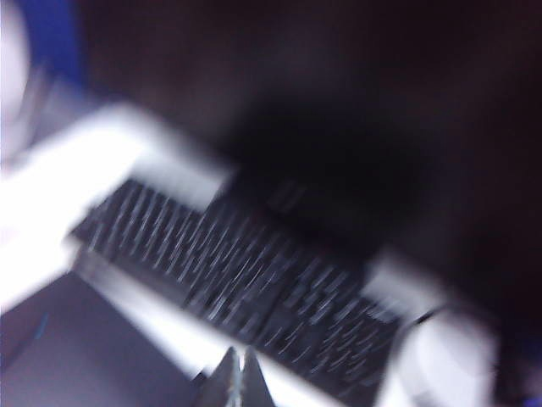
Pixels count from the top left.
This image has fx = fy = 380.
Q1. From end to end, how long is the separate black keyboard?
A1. 42.8 cm

